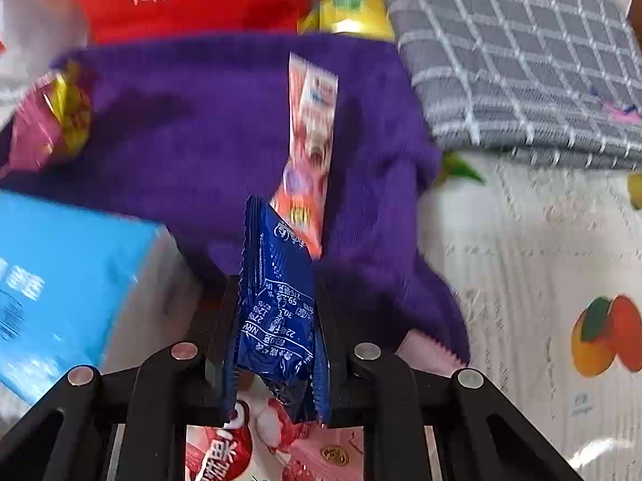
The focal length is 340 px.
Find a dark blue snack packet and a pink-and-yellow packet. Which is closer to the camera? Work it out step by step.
Dark blue snack packet: pixel (276, 310), depth ≈ 9.2 cm
Pink-and-yellow packet: pixel (48, 122), depth ≈ 19.6 cm
Comparison: 9.2 < 19.6
Answer: dark blue snack packet
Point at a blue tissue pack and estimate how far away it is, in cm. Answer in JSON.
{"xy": [43, 277], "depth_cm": 10.6}
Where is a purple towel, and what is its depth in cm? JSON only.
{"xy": [192, 133], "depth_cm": 23.8}
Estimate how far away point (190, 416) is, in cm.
6.2
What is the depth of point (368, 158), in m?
0.19
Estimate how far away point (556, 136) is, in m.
0.17
